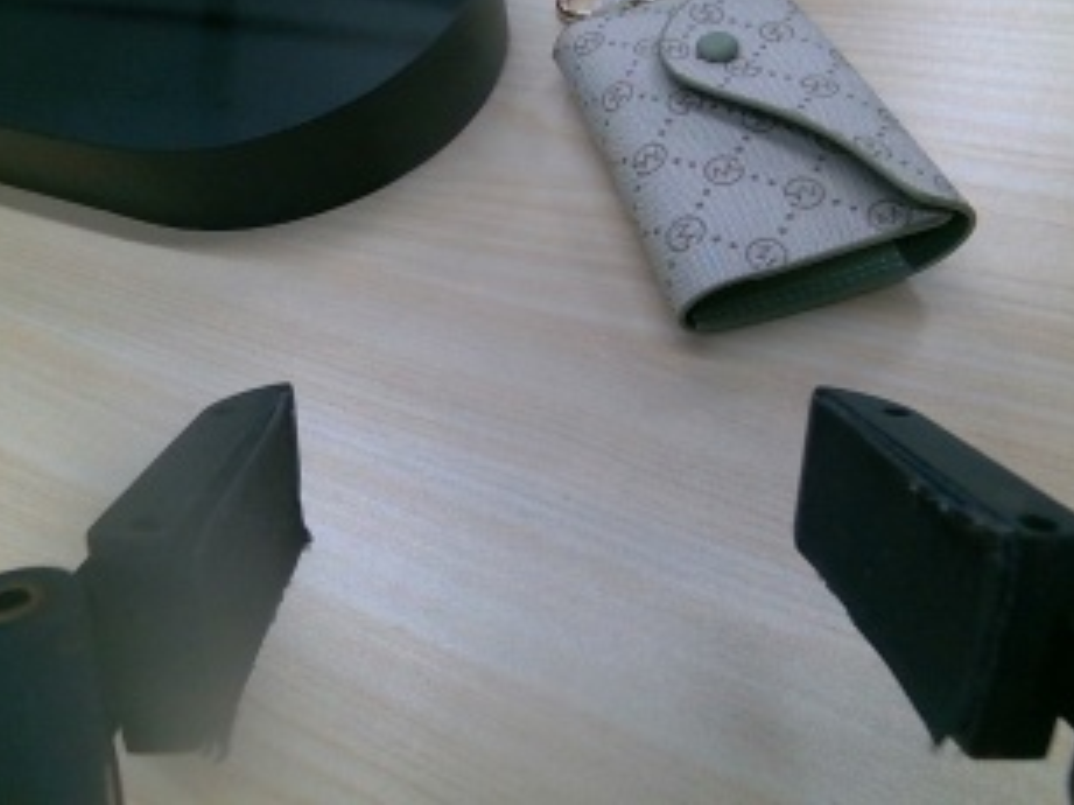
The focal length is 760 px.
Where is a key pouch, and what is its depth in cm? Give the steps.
Pixel: (795, 204)
Endpoints: (626, 202), (870, 88)
Apparent size = √((870 − 626)² + (202 − 88)²) = 269 px
True size ≈ 6.0 cm
Distance from the camera = focal length × true size ÷ apparent size = 760 × 6.0 ÷ 269 = 17.0 cm
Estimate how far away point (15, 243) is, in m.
0.225
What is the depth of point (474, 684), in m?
0.139
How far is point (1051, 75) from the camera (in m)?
0.199
